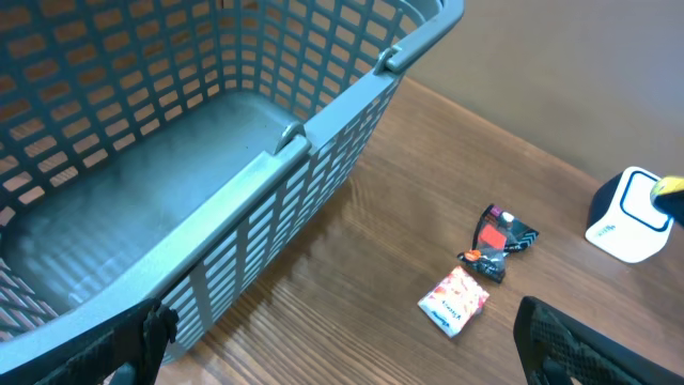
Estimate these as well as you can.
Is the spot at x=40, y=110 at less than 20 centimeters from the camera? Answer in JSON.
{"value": false}
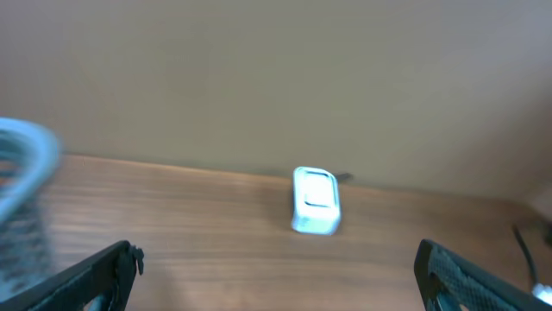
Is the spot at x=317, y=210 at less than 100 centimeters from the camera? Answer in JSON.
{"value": true}
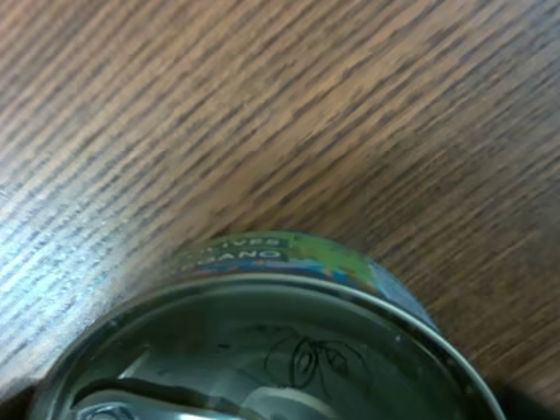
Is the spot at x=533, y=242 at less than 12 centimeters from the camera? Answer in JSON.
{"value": true}
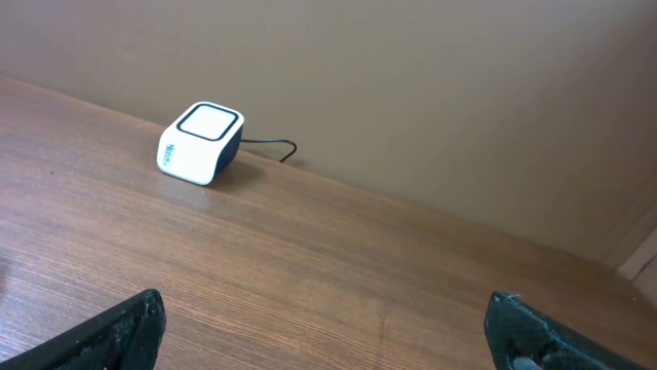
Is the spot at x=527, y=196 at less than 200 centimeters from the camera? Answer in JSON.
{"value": true}
